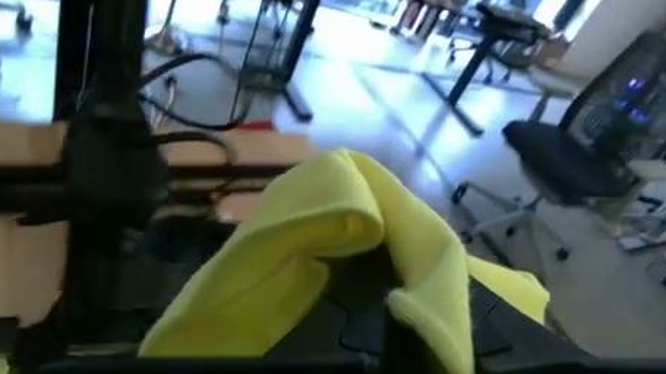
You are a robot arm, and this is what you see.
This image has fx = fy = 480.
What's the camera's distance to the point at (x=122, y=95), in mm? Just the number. 413
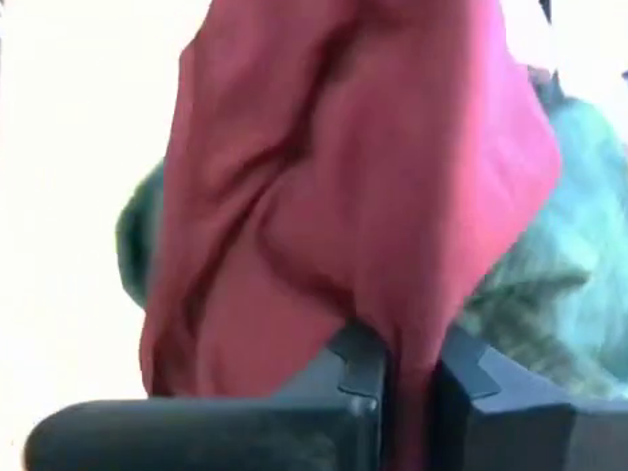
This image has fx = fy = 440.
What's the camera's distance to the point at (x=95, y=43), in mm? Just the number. 439
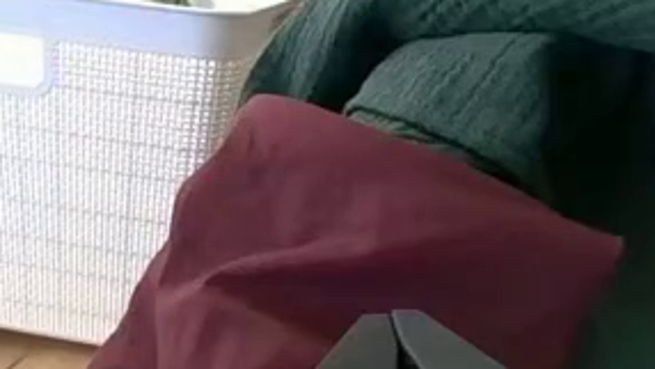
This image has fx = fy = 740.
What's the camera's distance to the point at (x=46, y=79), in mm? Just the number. 408
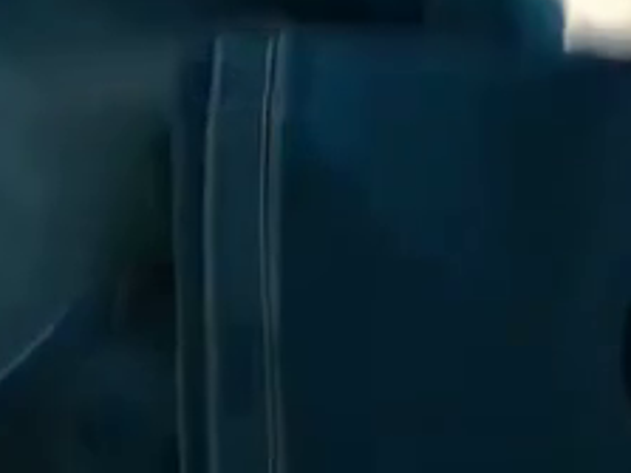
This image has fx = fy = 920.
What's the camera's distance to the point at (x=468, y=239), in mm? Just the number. 196
